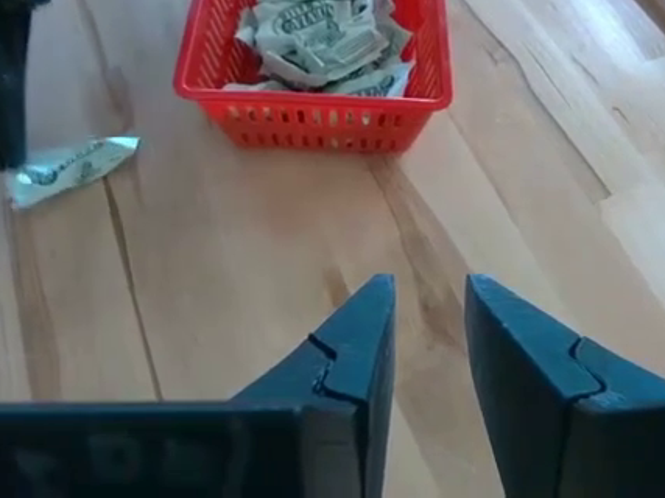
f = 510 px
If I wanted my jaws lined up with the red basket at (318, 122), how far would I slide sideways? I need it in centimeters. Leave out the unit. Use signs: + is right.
-4.4
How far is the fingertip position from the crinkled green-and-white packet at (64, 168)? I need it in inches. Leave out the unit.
8.3
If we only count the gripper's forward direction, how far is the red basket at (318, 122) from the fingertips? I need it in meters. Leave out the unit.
0.129
